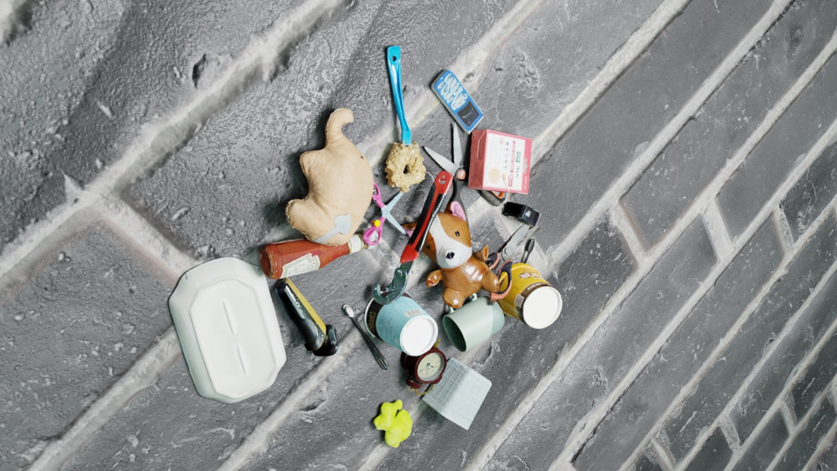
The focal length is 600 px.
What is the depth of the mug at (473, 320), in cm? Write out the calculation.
Opposite edges: (447, 337), (500, 307)
True size across the line of sight ≈ 12.6 cm
Apparent size = sqrt((500 - 447)^2 + (337 - 307)^2) = 61 px
Depth = focal length * true size / apparent size = 600 * 12.6 / 61 = 123.9 cm
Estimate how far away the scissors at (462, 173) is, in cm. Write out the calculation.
Opposite edges: (451, 125), (507, 196)
True size across the line of sight ≈ 17.8 cm
Apparent size = sqrt((507 - 451)^2 + (196 - 125)^2) = 90 px
Depth = focal length * true size / apparent size = 600 * 17.8 / 90 = 118.7 cm
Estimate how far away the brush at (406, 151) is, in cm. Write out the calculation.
Opposite edges: (399, 45), (399, 189)
True size across the line of sight ≈ 25.4 cm
Apparent size = 189 - 45 = 144 px
Depth = focal length * true size / apparent size = 600 * 25.4 / 144 = 105.8 cm
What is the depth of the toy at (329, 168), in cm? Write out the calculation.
Opposite edges: (352, 111), (314, 242)
True size across the line of sight ≈ 22.8 cm
Apparent size = sqrt((352 - 314)^2 + (242 - 111)^2) = 136 px
Depth = focal length * true size / apparent size = 600 * 22.8 / 136 = 100.6 cm
